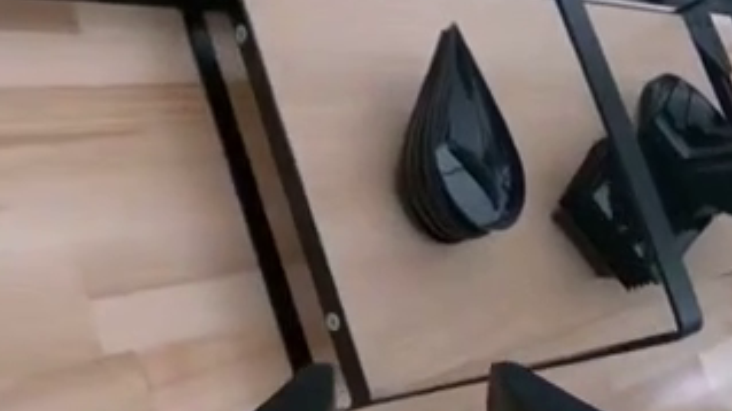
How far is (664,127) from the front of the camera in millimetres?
444

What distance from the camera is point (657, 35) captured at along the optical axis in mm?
548

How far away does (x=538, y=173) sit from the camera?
0.40 m

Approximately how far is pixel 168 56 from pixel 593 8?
29.1cm

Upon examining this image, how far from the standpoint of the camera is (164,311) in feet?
0.97

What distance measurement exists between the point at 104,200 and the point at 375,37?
14.8 cm

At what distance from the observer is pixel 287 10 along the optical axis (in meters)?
0.34

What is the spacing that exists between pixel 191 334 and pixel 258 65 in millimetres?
115

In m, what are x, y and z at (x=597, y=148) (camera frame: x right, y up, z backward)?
(0.124, 0.030, -0.406)

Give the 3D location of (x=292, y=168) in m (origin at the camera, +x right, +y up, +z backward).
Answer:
(-0.030, 0.014, -0.306)

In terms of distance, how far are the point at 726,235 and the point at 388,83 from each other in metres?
0.28

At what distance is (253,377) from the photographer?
12.13 inches

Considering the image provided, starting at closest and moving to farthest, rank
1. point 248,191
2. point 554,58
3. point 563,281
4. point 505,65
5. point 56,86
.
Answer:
1. point 56,86
2. point 248,191
3. point 563,281
4. point 505,65
5. point 554,58

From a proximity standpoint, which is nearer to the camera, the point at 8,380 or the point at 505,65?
the point at 8,380

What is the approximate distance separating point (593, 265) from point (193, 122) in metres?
0.22

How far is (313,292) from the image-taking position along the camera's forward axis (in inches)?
11.84

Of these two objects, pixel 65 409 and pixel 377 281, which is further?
pixel 377 281

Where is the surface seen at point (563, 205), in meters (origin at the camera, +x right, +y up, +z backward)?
(0.101, -0.001, -0.385)

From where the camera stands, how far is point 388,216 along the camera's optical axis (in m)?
0.33

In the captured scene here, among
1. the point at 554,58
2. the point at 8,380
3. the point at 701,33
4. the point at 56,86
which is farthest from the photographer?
the point at 701,33

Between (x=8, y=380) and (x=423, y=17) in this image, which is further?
(x=423, y=17)

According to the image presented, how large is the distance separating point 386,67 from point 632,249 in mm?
152

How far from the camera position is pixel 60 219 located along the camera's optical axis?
28.5cm
